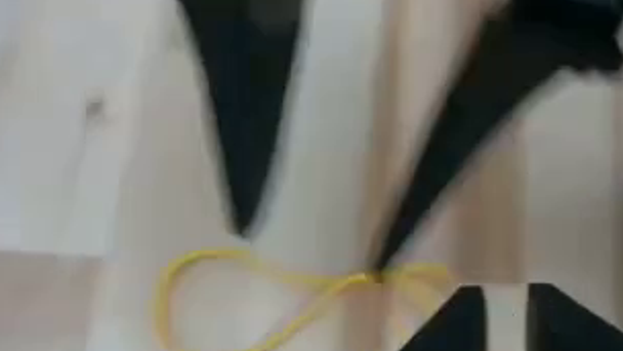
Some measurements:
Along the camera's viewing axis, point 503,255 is 20.9 centimetres out.
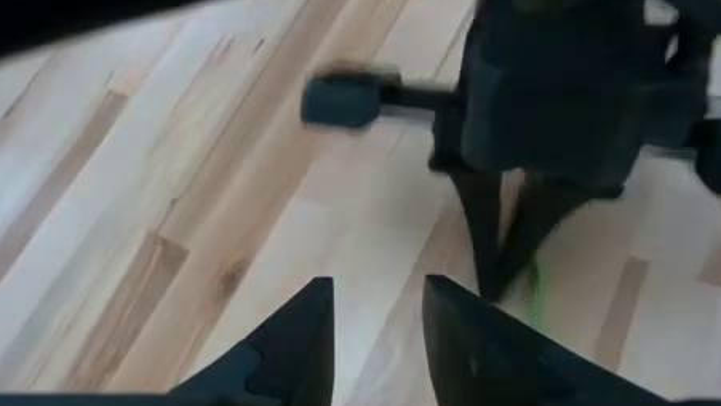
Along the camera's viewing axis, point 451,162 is 21.4 centimetres out.
